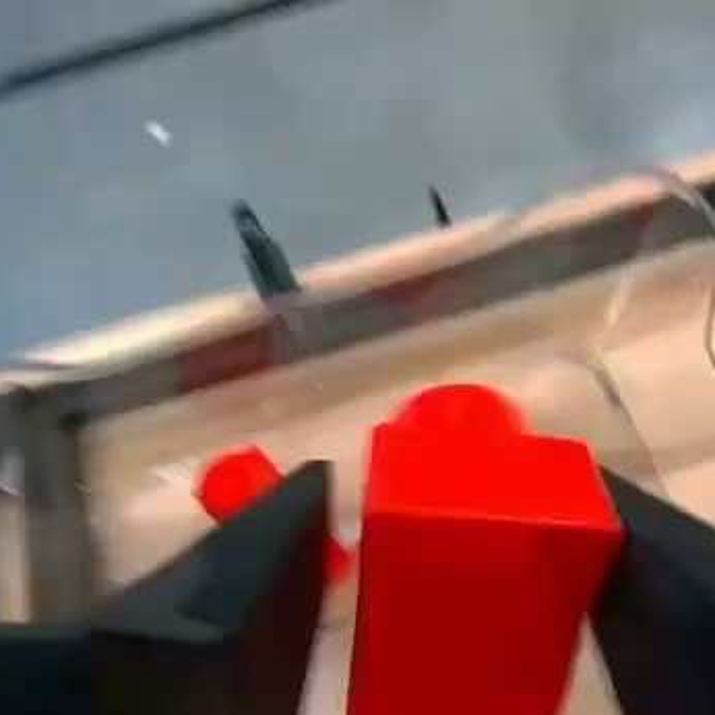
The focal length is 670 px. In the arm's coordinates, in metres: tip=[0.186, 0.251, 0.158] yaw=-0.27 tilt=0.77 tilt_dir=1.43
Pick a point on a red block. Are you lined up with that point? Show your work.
Red block: pixel (474, 558)
Going straight down, the gripper lands at: (454, 494)
Error right in the image: about 0.003 m
Error up in the image: about -0.015 m
Image right, in the arm's axes = (cos(yaw), sin(yaw)) = (cos(-0.27), sin(-0.27)) = (0.964, -0.267)
Image up, in the arm's axes = (-sin(yaw), cos(yaw)) = (0.267, 0.964)
Move = error right * image right + error up * image up = 0.003 * (0.964, -0.267) + (-0.015) * (0.267, 0.964) = (-0.001, -0.015) m
Target = tip + move = (0.186, 0.251) + (-0.001, -0.015) = (0.185, 0.236) m
Length of the move = sqrt((-0.001)^2 + (-0.015)^2) = 0.015 m
Lined up (within 0.02 m)? 0.015 < 0.02, so yes
